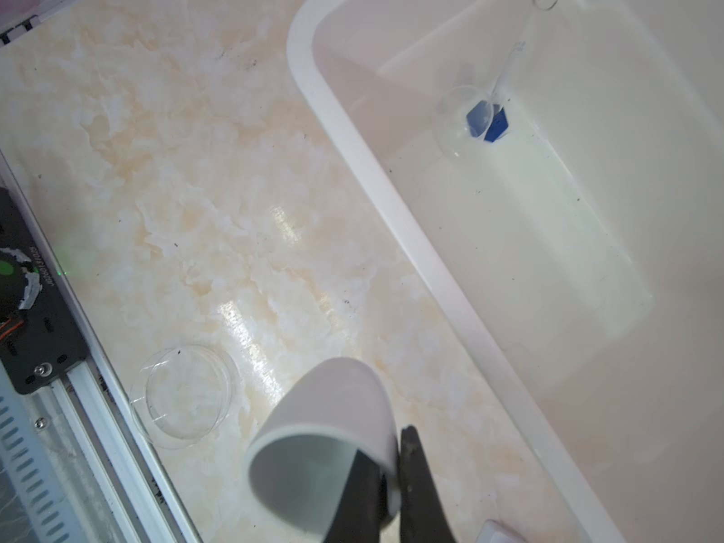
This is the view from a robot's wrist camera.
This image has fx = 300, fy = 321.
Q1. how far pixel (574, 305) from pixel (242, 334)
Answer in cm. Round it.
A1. Approx. 34 centimeters.

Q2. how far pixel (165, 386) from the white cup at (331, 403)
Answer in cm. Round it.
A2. Approx. 31 centimeters.

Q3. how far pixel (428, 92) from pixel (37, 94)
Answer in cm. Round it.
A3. Approx. 42 centimeters.

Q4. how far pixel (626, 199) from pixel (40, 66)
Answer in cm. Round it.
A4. Approx. 62 centimeters.

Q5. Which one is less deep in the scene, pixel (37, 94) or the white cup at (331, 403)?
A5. The white cup at (331, 403).

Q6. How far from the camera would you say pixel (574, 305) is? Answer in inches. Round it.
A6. Approx. 11 inches.

